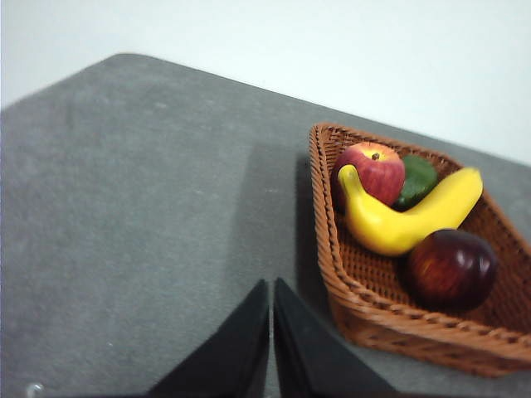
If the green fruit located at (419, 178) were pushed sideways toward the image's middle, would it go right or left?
Left.

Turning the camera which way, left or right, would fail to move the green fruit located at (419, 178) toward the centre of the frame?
Left.

